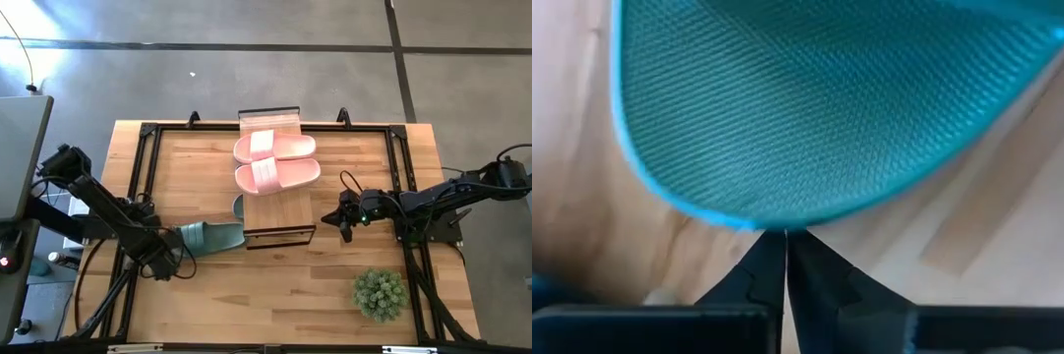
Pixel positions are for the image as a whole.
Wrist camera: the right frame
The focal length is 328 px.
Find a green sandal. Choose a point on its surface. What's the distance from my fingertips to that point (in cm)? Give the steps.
Where the fingertips would meet: at (791, 242), depth ≈ 11.0 cm
Green sandal: at (818, 101), depth ≈ 10.3 cm
Forward = object depth - fingertip depth = 10.3 - 11.0 = -0.7 cm
Right of the fingertips ≈ 0.8 cm
Down from the fingertips ≈ -4.5 cm
Straight-line distance = √(forward² + right² + down²) = √((-0.7)² + 0.8² + (-4.5)²) = 4.6 cm
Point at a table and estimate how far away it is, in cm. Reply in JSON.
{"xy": [558, 203], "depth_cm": 13.6}
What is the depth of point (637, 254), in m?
0.14
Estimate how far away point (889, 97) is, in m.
0.10
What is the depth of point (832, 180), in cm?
10.5
